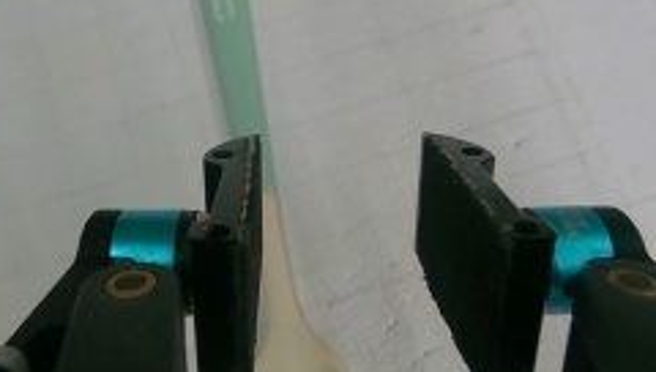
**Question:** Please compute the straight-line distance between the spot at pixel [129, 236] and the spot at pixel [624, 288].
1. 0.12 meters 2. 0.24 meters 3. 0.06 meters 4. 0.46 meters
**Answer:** 3. 0.06 meters

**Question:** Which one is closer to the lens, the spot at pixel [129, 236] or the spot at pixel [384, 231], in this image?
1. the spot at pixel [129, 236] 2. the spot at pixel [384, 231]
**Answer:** 1. the spot at pixel [129, 236]

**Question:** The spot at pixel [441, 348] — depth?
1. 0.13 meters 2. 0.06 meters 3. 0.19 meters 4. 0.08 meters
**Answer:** 3. 0.19 meters

